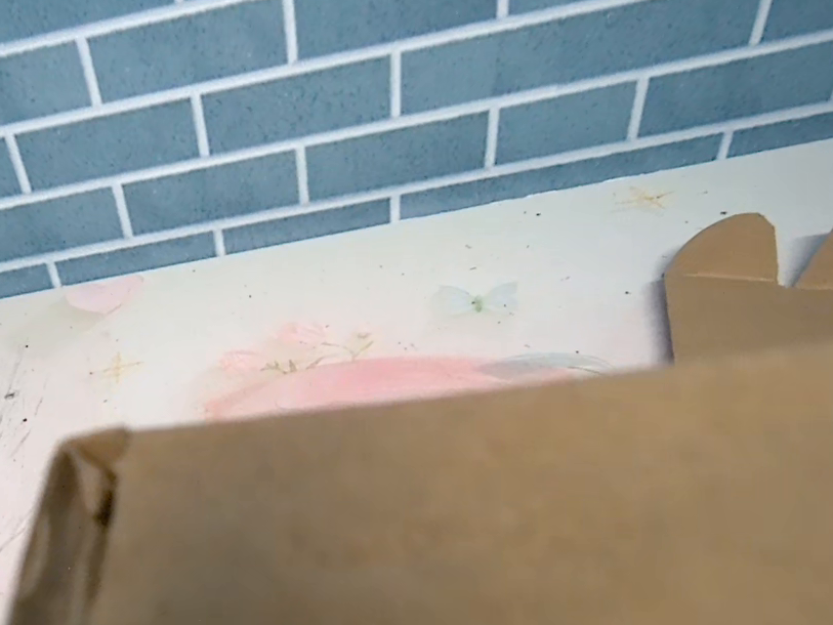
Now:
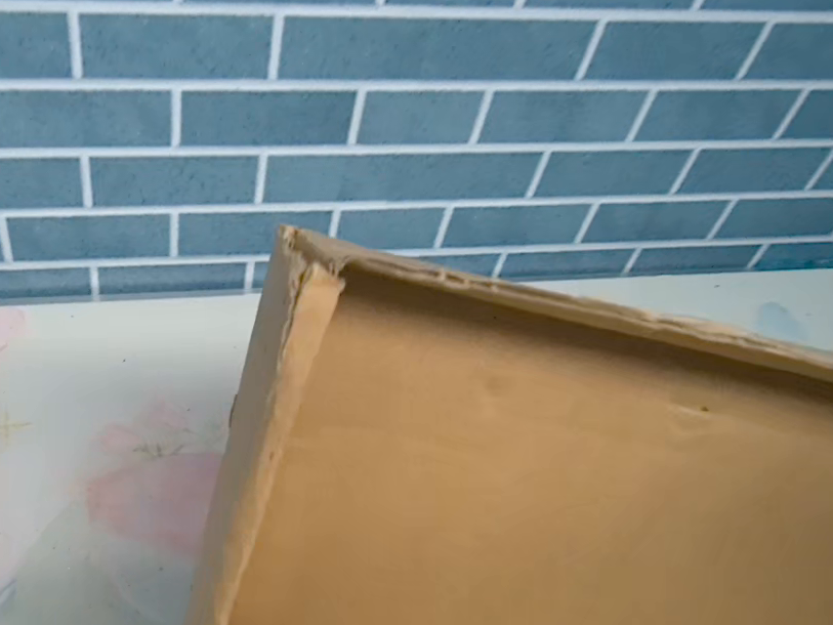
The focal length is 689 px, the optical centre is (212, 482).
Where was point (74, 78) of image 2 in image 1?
[176, 2]
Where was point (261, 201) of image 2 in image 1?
[400, 113]
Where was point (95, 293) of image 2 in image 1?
[221, 255]
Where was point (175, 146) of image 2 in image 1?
[293, 62]
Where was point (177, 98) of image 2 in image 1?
[289, 2]
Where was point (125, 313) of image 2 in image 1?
[251, 259]
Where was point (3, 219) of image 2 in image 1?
[119, 187]
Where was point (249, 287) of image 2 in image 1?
[394, 221]
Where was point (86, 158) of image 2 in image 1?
[197, 96]
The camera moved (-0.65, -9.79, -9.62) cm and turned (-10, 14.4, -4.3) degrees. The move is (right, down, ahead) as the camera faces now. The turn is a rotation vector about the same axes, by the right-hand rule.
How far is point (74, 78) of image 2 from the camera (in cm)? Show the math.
In image 1: (176, 2)
Lens distortion: small, but non-square pixels can throw off triangulation
Depth by eye ≈ 43.9 cm
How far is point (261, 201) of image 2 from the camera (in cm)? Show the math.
In image 1: (400, 113)
Lens distortion: small, but non-square pixels can throw off triangulation
Depth by eye ≈ 52.0 cm
